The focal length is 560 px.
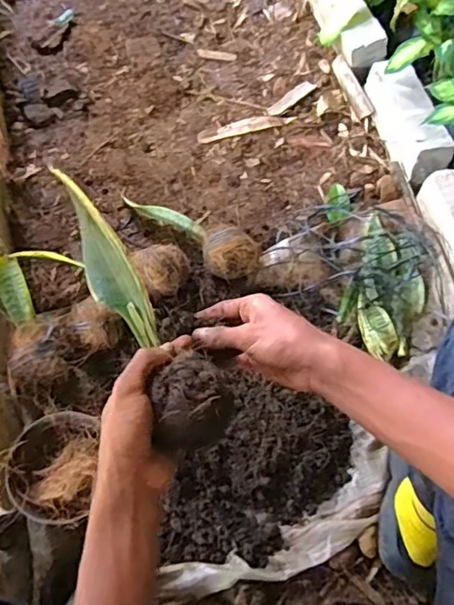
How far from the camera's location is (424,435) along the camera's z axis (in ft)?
1.458

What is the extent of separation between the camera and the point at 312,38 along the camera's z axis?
129.8 centimetres

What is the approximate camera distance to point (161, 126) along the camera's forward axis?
1.251 metres

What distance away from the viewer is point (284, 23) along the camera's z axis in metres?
1.352

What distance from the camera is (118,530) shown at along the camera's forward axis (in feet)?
1.334

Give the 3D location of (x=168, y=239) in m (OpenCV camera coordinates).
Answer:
(-0.115, -0.126, 1.105)

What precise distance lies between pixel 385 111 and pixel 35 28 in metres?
0.881

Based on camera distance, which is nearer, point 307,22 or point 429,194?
point 429,194

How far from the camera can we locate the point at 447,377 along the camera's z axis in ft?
1.691

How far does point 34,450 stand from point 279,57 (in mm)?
1036

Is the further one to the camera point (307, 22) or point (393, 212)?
point (307, 22)

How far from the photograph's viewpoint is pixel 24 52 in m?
1.314

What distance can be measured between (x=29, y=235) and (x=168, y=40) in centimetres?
62.3

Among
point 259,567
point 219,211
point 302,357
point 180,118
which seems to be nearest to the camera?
point 302,357

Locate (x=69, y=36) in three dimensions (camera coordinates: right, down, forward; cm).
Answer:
(-39.1, -66.1, 134.4)

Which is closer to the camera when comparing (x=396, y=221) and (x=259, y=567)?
(x=259, y=567)

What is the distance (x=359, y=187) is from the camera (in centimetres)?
112.8

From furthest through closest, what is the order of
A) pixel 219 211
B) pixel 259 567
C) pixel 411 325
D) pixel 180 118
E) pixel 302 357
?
pixel 180 118, pixel 219 211, pixel 411 325, pixel 259 567, pixel 302 357

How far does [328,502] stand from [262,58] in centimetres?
102.3

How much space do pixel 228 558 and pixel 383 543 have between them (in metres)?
0.232

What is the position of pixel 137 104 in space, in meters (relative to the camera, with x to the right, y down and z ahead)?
(-0.208, -0.463, 1.275)

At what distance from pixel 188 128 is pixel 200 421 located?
93.8cm

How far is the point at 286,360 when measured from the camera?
1.590 ft
